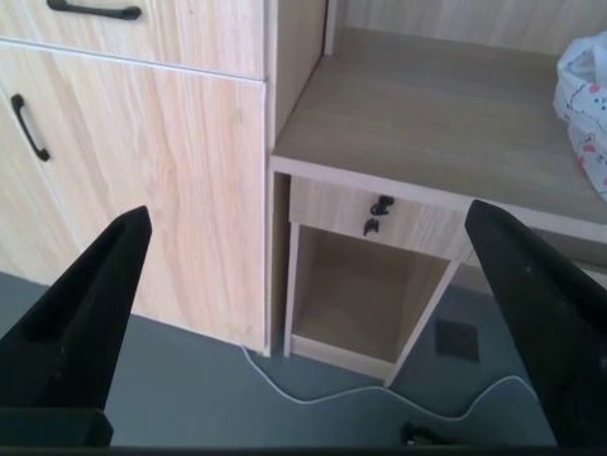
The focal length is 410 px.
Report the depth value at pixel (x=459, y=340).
107.8 cm
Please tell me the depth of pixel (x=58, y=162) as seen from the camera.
65.1 cm
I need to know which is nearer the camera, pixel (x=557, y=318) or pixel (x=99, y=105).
pixel (x=557, y=318)
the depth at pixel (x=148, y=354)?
99.2 cm
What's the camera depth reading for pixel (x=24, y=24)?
48.7 cm
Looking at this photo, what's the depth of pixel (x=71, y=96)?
54.8 cm
